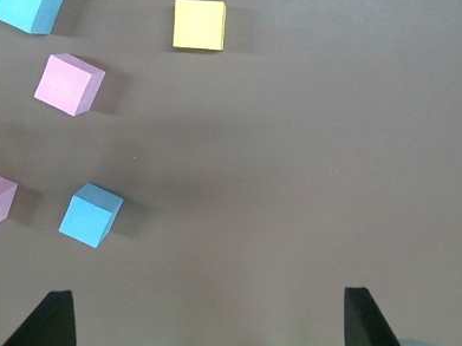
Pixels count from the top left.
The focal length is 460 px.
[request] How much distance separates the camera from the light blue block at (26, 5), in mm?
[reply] approximately 584 millimeters
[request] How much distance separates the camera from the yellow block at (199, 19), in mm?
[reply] approximately 581 millimeters
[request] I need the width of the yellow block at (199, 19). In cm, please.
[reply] approximately 6.2 centimeters
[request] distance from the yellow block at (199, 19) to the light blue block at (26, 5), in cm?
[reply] approximately 22.3 centimeters
